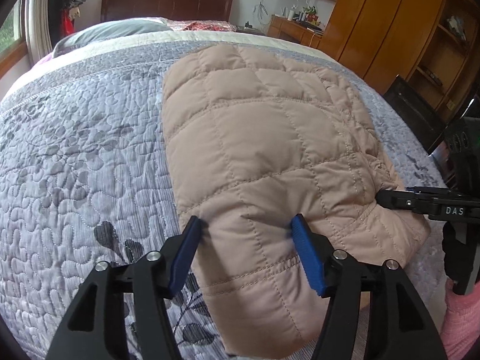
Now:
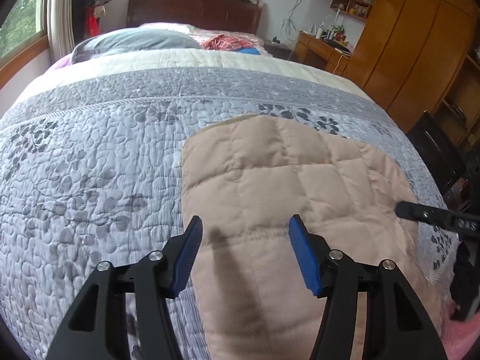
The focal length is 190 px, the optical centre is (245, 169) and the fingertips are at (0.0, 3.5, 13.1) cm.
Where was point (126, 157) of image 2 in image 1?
[115, 103]
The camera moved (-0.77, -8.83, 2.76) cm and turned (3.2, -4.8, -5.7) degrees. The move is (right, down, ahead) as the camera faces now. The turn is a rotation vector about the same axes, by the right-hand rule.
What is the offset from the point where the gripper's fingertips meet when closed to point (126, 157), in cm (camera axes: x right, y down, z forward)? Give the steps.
Same point in image 1: (115, 103)
Lens distortion: too large to triangulate
Depth by eye ≈ 21.6 cm
Right of the camera ≈ -15.7 cm
Down from the camera ≈ -1.6 cm
From the fingertips = (right, down, depth) - fingertips = (-15.7, -1.6, 21.6) - (0.0, 3.5, 13.1) = (-15.7, -5.1, 8.5) cm
Is that point where the fingertips would close? no
